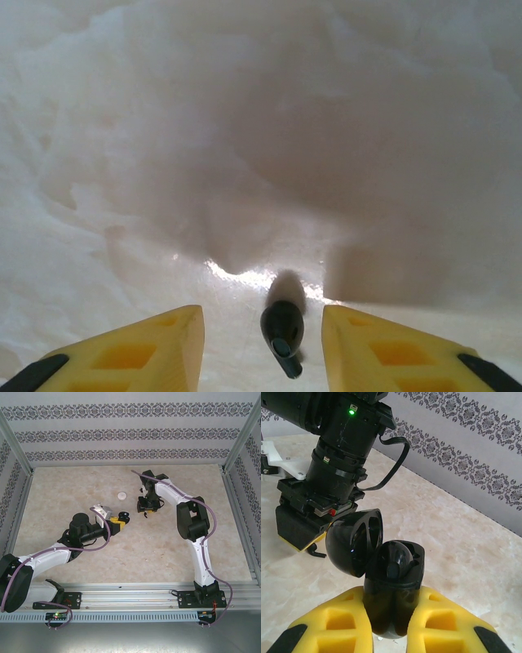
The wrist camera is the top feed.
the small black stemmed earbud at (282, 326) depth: 9.4 cm
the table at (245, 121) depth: 8.6 cm
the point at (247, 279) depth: 10.4 cm
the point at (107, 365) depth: 6.6 cm
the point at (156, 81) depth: 8.6 cm
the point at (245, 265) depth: 10.3 cm
